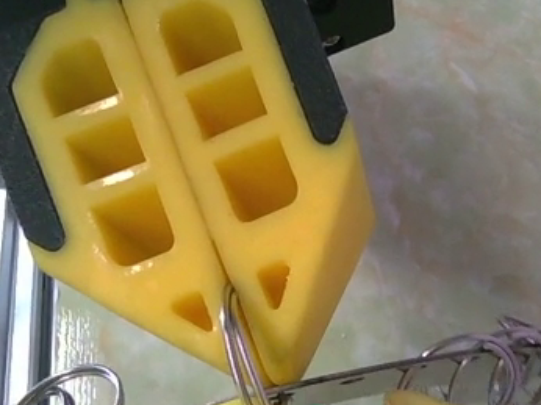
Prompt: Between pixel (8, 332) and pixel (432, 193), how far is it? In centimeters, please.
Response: Best guess: 24.6 centimetres.

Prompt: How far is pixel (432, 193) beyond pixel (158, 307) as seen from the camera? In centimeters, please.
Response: 27.2 centimetres, approximately.

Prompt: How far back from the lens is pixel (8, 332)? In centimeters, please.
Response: Roughly 32.6 centimetres.

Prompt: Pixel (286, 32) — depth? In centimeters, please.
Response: Roughly 8.9 centimetres from the viewpoint.

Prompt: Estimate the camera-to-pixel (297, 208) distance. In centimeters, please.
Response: The camera is 8.7 centimetres from pixel (297, 208).

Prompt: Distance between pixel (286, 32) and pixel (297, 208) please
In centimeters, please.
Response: About 2.6 centimetres.

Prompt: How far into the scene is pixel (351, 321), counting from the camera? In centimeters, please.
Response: Approximately 32.1 centimetres.

